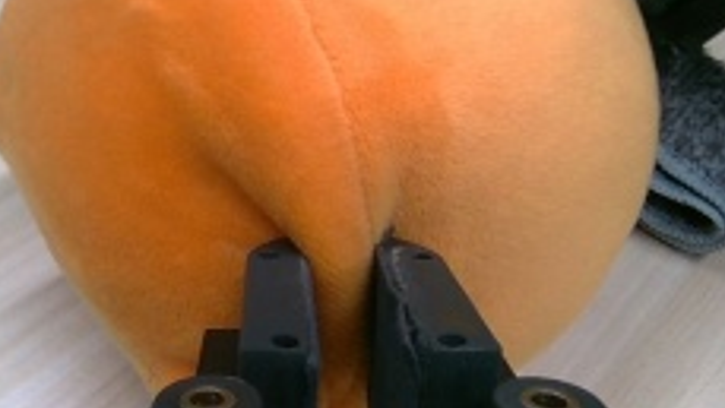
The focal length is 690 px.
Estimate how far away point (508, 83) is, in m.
0.10
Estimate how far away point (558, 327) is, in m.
0.13
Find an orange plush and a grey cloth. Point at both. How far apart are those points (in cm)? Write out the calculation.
Orange plush: pixel (321, 64), depth ≈ 8.8 cm
Grey cloth: pixel (717, 121), depth ≈ 18.8 cm
Offset in the image plane ≈ 11.6 cm
Depth offset = 18.8 - 8.8 = 10.0 cm
Straight-line distance = √(offset in the image plane² + depth offset²) = √(11.6² + 10.0²) = 15.3 cm
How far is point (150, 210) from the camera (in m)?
0.10
